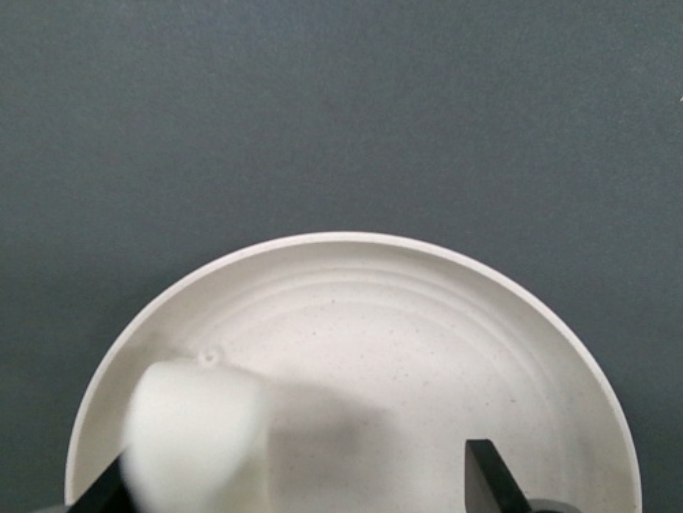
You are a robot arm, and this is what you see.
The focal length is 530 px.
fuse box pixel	Not in frame
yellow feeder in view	No
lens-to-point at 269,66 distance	7.7 inches
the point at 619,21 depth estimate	7.3 inches
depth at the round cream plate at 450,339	7.7 inches
